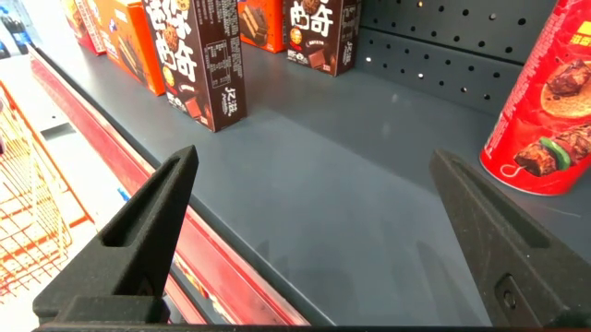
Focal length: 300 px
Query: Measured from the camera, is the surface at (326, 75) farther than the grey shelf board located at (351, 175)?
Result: yes
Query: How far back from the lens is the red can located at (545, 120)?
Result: 23.4 cm
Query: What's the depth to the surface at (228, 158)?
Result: 30.2 cm
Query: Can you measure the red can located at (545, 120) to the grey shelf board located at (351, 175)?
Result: 15.8 cm
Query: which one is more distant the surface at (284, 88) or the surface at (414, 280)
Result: the surface at (284, 88)
